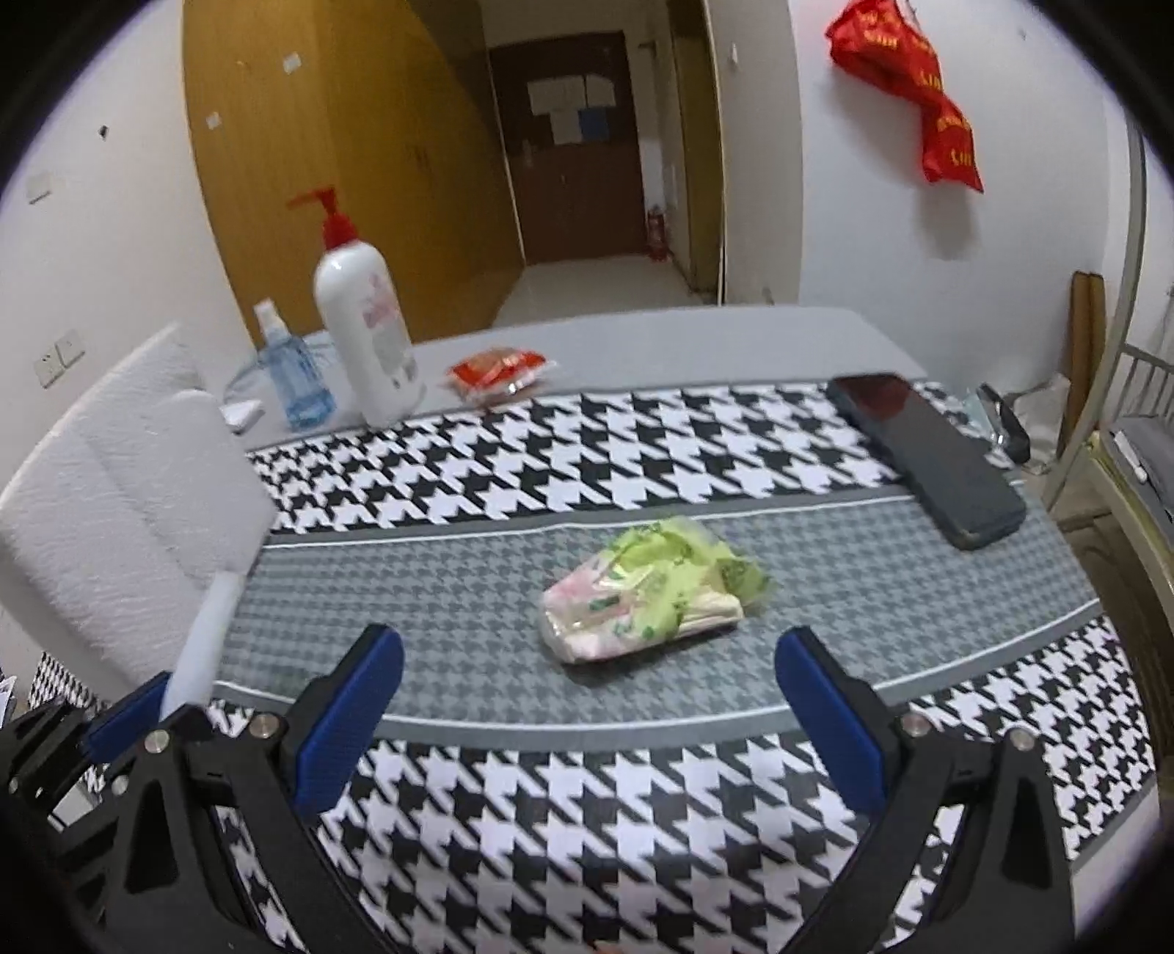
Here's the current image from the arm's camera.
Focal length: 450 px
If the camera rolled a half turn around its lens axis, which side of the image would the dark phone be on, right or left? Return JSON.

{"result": "left"}

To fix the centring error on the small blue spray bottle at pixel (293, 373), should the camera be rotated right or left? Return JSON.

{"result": "left"}

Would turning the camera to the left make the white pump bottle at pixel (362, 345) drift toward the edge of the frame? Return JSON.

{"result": "no"}

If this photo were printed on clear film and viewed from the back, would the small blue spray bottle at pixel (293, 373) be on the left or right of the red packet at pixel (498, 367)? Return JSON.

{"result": "right"}

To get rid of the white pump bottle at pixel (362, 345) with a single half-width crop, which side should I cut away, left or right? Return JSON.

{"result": "left"}

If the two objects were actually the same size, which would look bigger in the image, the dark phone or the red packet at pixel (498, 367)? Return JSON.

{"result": "the dark phone"}

